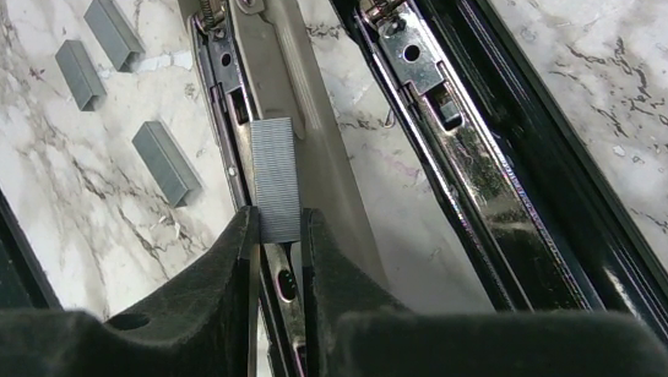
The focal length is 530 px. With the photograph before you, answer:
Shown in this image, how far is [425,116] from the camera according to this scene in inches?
5.06

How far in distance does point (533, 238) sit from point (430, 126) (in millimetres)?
34

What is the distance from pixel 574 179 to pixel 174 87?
0.503ft

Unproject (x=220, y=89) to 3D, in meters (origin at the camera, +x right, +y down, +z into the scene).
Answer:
(-0.036, -0.031, 0.165)

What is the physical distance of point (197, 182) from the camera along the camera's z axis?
0.688ft

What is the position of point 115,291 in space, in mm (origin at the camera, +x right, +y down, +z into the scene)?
(-102, 48, 246)

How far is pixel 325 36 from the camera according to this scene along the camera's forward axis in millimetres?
172

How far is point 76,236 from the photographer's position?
0.851ft

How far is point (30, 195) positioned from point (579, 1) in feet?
0.900

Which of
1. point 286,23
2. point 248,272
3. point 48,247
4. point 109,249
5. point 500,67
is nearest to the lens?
point 248,272

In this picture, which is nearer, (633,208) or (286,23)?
(633,208)

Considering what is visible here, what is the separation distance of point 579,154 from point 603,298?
0.035 metres

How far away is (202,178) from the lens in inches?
8.21

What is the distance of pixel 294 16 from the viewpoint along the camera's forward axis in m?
0.173

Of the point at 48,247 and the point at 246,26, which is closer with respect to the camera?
the point at 246,26

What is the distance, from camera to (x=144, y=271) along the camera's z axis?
23.4 centimetres

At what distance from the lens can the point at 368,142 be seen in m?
0.169

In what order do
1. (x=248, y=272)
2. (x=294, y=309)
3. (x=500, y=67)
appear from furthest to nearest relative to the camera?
(x=294, y=309) > (x=500, y=67) > (x=248, y=272)

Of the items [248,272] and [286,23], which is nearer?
[248,272]

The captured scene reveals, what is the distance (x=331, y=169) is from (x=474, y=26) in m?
0.060

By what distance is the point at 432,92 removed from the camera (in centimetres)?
12.8

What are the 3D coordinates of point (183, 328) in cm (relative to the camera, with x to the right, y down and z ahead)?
(-1.9, 1.8, 6.8)
